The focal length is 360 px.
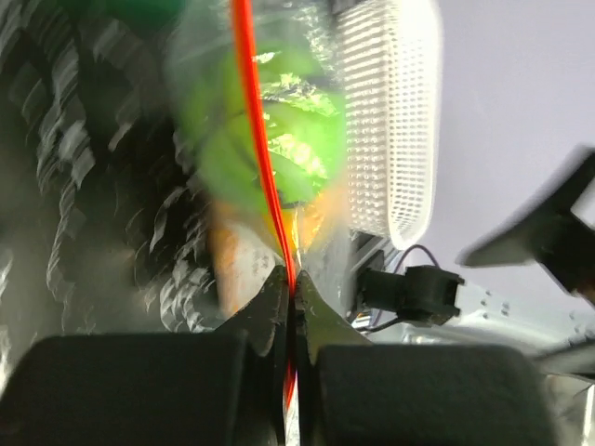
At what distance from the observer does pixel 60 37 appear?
7.64 inches

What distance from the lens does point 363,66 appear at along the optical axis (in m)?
0.449

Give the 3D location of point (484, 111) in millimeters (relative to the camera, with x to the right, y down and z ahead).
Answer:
(369, -227, 712)

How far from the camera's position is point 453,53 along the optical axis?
0.707m

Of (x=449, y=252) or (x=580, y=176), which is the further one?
(x=449, y=252)

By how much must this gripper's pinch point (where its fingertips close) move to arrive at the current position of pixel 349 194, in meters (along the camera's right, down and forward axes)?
(0.070, -0.063, 0.346)

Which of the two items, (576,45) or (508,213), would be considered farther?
(508,213)

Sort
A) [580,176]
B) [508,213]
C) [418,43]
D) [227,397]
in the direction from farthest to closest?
[508,213], [418,43], [580,176], [227,397]

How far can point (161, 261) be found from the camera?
0.265 m

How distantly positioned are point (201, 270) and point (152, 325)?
58 millimetres

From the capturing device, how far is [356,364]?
33 millimetres

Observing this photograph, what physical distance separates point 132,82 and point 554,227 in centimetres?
32.0

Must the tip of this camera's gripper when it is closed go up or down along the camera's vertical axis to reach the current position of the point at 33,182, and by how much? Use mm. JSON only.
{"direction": "up", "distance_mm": 43}

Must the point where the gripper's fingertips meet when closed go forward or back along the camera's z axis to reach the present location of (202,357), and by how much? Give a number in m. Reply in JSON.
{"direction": "back", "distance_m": 0.116}

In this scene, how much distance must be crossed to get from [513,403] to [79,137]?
0.238 m

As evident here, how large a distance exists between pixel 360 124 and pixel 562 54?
449mm

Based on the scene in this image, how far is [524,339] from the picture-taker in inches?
19.03

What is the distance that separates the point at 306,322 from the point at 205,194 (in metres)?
0.228

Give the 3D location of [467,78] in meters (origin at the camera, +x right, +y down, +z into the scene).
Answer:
(0.332, -0.292, 0.709)

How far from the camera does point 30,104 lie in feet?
0.607

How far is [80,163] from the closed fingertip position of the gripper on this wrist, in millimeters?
150

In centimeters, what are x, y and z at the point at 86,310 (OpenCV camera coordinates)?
(-13.0, 5.2, 22.0)

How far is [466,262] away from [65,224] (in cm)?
28.0

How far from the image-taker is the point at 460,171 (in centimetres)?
77.1

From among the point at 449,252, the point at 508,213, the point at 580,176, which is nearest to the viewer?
the point at 580,176

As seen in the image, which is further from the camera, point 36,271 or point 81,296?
point 81,296

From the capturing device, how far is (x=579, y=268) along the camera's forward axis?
0.904 feet
